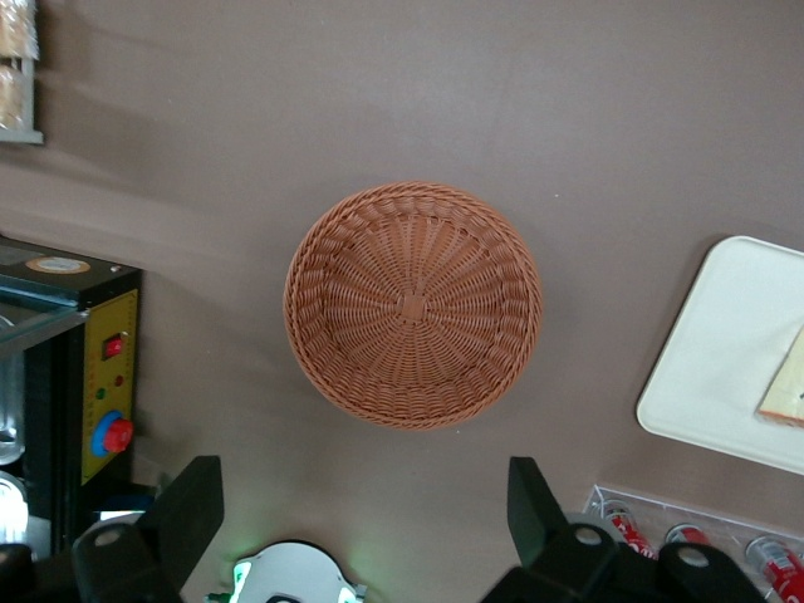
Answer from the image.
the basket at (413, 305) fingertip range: 43.6 cm.
